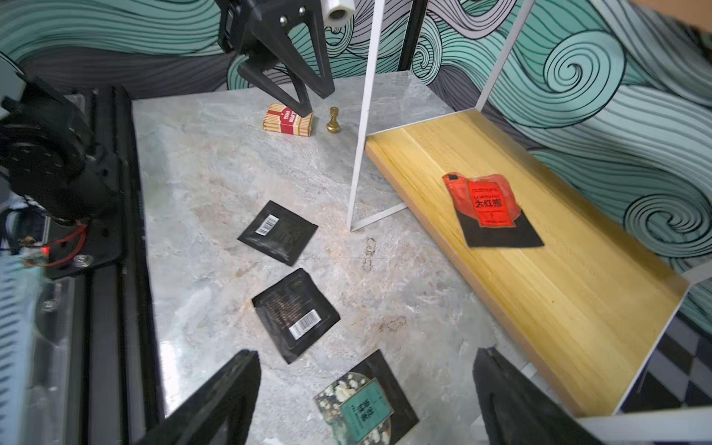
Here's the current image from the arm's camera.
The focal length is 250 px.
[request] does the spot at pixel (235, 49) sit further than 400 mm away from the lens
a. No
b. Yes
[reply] a. No
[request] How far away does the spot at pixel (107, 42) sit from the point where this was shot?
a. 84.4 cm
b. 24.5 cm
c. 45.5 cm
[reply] c. 45.5 cm
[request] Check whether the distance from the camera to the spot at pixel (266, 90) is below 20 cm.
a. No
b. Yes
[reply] a. No
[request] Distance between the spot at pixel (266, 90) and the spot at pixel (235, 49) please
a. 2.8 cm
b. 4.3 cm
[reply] b. 4.3 cm
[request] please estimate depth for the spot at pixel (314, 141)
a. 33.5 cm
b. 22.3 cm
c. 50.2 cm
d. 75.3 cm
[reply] c. 50.2 cm
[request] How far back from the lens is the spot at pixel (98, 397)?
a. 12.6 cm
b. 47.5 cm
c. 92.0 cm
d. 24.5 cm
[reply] d. 24.5 cm
